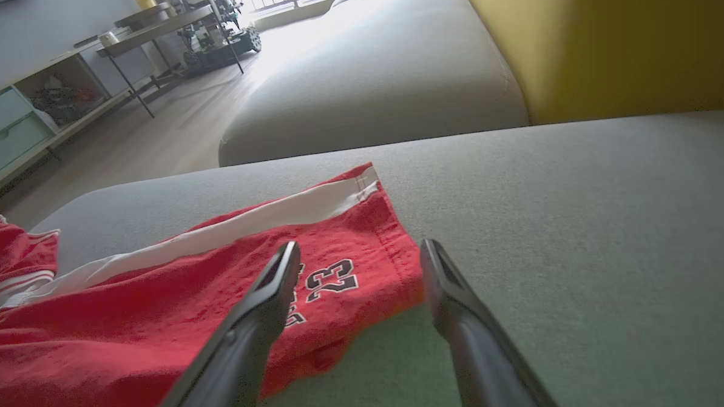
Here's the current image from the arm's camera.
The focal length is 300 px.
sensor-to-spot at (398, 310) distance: 17.3 centimeters
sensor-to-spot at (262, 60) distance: 224.3 centimeters
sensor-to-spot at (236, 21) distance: 237.0 centimeters
